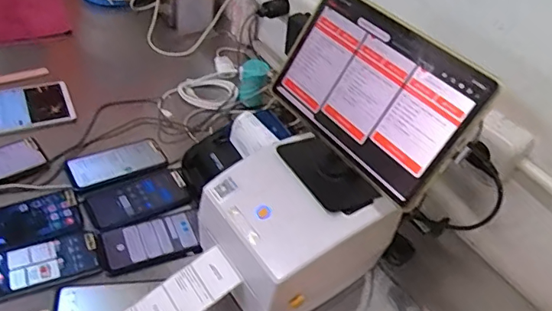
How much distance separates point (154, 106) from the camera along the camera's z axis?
940mm

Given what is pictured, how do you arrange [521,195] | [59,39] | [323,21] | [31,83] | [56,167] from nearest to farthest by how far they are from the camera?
[323,21]
[521,195]
[56,167]
[31,83]
[59,39]

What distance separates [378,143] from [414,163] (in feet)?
0.16

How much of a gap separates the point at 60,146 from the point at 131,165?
0.458 feet

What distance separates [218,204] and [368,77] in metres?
0.24

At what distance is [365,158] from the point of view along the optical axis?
1.941 ft

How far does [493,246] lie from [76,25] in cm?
101.5

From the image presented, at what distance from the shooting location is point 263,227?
1.981 ft

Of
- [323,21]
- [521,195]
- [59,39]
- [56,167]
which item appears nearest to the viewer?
[323,21]

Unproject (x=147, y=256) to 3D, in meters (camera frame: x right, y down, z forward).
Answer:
(-0.187, 0.147, 0.709)

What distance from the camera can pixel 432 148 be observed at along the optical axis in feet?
1.77

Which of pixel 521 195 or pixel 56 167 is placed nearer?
pixel 521 195

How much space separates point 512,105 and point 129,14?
947 mm

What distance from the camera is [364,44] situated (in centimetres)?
59.2

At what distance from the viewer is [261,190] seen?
63.1 centimetres

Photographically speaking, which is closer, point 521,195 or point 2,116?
point 521,195

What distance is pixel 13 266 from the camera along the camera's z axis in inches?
25.74

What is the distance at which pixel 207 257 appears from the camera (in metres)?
0.64

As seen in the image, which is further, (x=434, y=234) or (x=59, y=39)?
(x=59, y=39)

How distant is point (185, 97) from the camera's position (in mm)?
984

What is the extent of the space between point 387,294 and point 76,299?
1.958ft

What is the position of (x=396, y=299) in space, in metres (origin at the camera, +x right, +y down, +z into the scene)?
(0.225, 0.270, 0.945)

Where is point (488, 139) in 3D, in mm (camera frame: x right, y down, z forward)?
(282, -21, 669)
